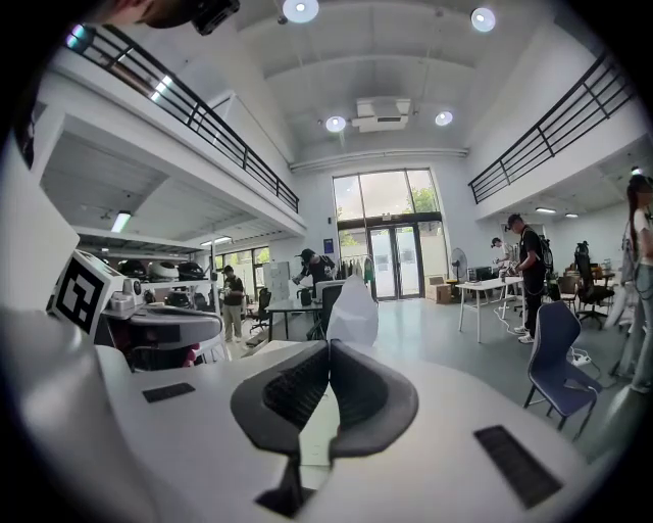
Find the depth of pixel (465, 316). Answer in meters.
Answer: About 2.618 meters
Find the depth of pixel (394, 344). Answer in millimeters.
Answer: About 2241 millimeters
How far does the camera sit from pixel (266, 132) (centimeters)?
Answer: About 330.9 centimeters
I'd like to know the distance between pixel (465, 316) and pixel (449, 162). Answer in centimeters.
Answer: About 526.0 centimeters
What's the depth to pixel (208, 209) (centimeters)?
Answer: About 277.7 centimeters
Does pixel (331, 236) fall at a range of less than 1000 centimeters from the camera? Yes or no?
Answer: Yes
